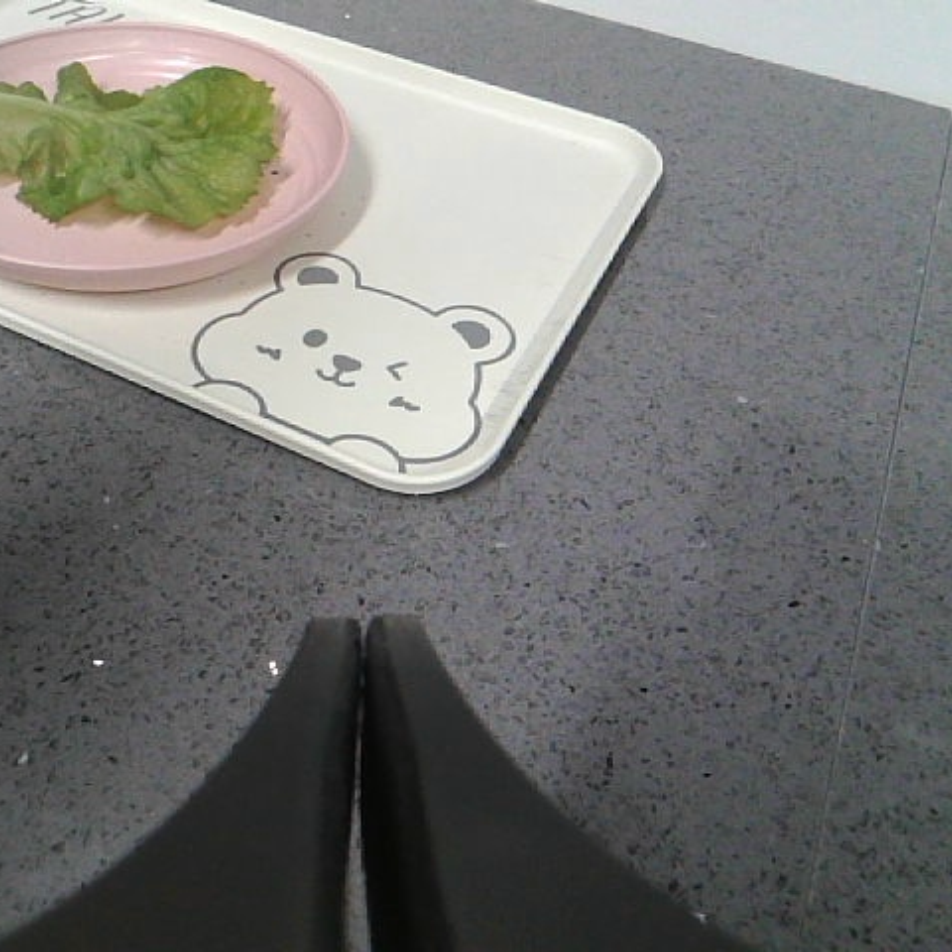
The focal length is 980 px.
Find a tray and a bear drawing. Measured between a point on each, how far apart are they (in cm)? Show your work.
Tray: pixel (387, 342), depth ≈ 39.1 cm
Bear drawing: pixel (338, 357), depth ≈ 38.2 cm
Difference in the image plane ≈ 2.1 cm
Depth difference = 39.1 − 38.2 = 0.9 cm
Straight-line distance = √(difference in the image plane² + depth difference²) = √(2.1² + 0.9²) = 2.3 cm
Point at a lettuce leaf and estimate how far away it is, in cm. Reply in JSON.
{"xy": [179, 153], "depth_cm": 43.6}
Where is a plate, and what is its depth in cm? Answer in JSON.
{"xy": [135, 252], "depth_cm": 40.9}
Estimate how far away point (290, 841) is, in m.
0.071
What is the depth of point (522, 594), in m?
0.311
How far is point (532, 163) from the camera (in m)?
0.490
